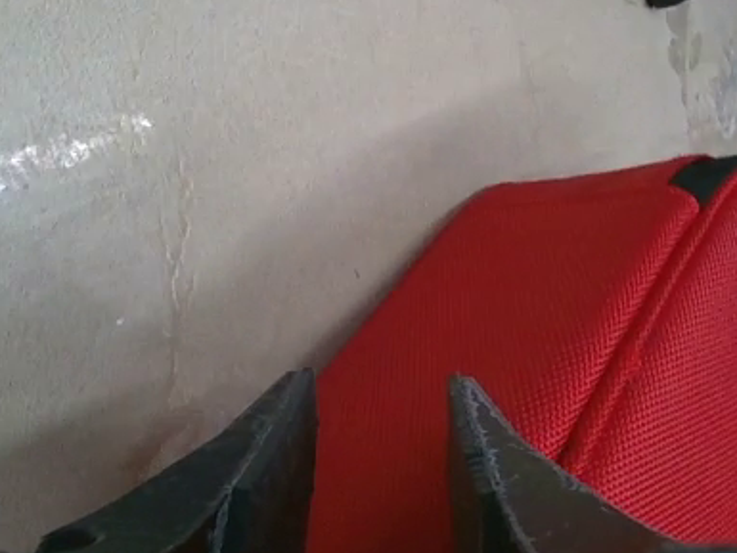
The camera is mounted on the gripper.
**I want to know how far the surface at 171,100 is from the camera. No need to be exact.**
8 in

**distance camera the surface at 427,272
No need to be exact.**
9 in

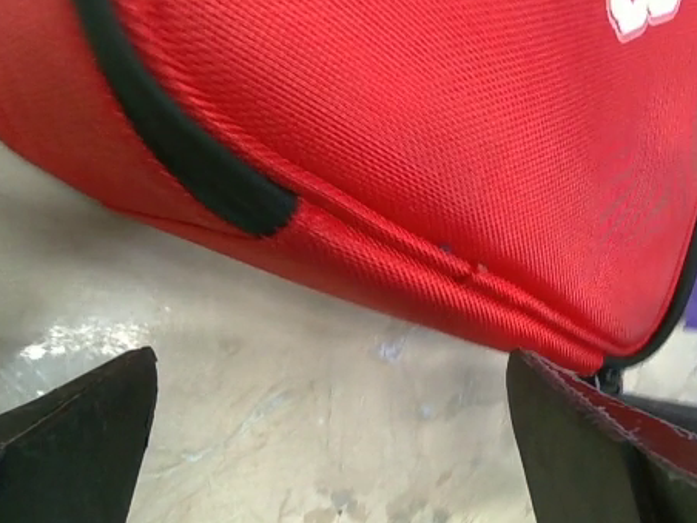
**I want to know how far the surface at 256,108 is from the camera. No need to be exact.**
4 in

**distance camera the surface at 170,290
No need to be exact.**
7 in

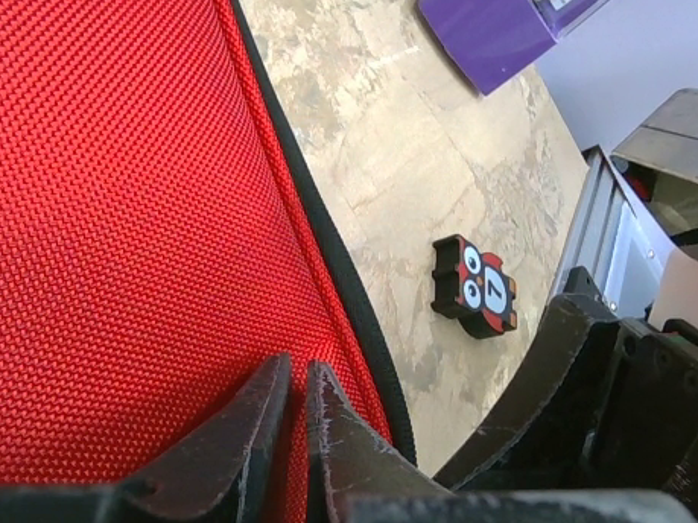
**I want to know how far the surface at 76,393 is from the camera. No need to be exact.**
4 in

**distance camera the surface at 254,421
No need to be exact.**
4 in

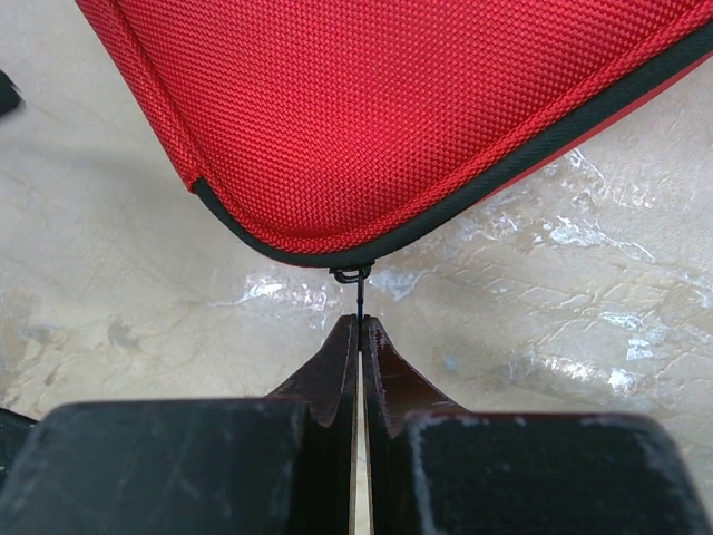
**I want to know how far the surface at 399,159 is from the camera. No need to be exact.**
5 in

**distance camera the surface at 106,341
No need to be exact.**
10 in

